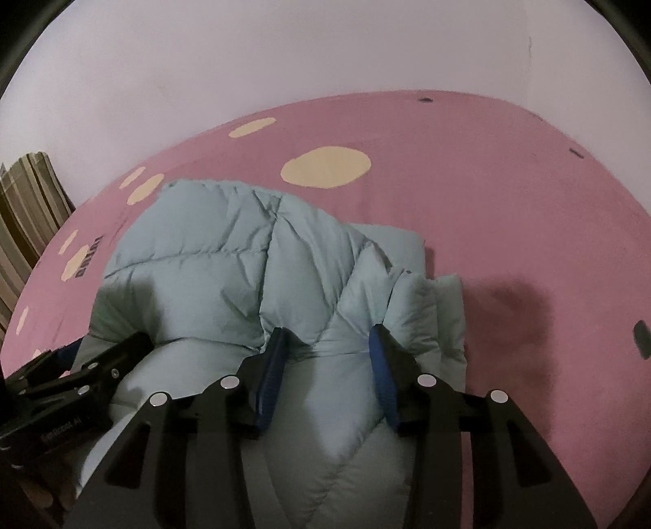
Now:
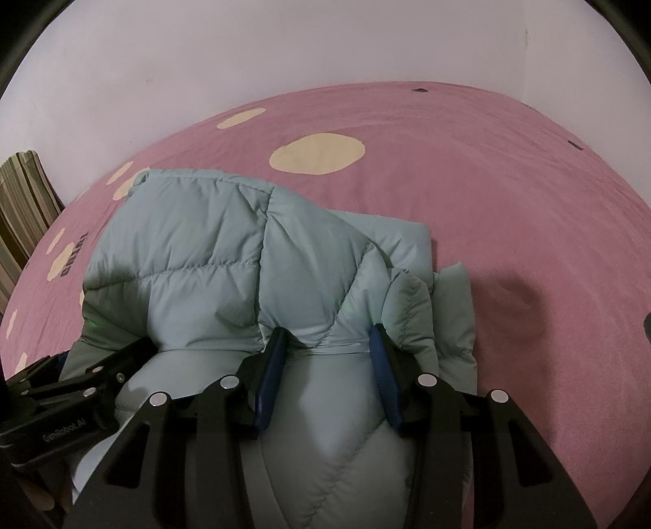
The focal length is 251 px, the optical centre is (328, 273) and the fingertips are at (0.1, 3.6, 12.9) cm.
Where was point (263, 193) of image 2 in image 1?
[274, 197]
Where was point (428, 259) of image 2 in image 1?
[422, 266]
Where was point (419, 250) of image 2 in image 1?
[415, 256]
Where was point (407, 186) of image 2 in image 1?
[409, 200]
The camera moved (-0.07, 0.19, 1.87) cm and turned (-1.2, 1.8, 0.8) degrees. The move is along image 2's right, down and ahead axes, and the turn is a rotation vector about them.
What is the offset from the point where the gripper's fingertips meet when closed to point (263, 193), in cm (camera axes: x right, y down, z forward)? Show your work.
In image 1: (274, 197)
Lens distortion: too large to triangulate
Depth ≈ 11.8 cm
Right of the camera ≈ -3.3 cm
Down from the camera ≈ -4.0 cm
From the fingertips = (right, down, depth) - fingertips = (-3.3, -4.0, 11.8) - (0.1, 3.6, 12.9) = (-3.4, -7.6, -1.1) cm
Between the fingers? no
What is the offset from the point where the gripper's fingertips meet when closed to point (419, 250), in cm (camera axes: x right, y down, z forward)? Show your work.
In image 1: (415, 256)
Lens distortion: small
With the camera's turn undone = (415, 256) rotated by (1.2, -1.8, -0.8) degrees = (406, 250)
Disparity in x = 406 - 419 = -13 px
Pixels from centre = 406 - 328 = 78 px
Depth = (focal length * move right - pixels from centre * move ahead) / disparity = (251 * (-0.07) - 78 * 1.87) / (-13) = (-17.57 - 145.86) / (-13) = -163.43 / (-13) = 12.6 cm
Right of the camera ≈ 4.8 cm
Down from the camera ≈ -1.2 cm
From the fingertips = (right, down, depth) - fingertips = (4.8, -1.2, 12.6) - (0.1, 3.6, 12.9) = (4.7, -4.8, -0.3) cm
Between the fingers? no
